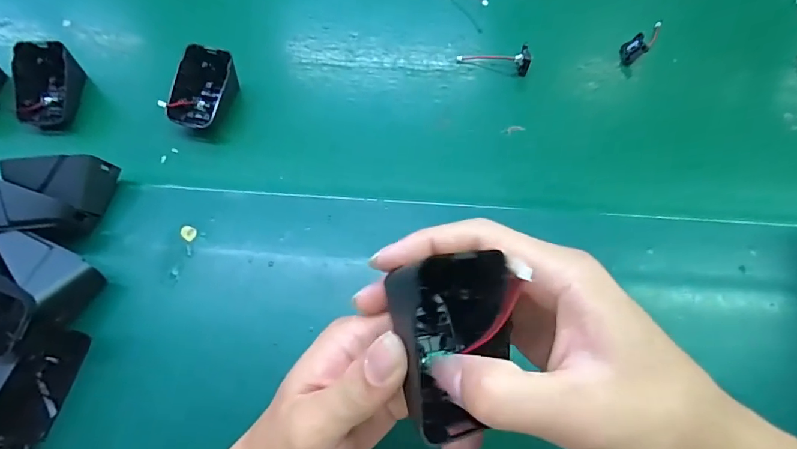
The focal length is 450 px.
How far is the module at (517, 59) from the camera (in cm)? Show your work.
Edge pixels: (456, 62), (528, 49)
True span ~ 6.9 cm
Span in pixels = sqrt((528 - 456)**2 + (62 - 49)**2) = 73 px
Distance from the camera = focal length * true span / span in pixels = 450 * 6.9 / 73 = 42.5 cm
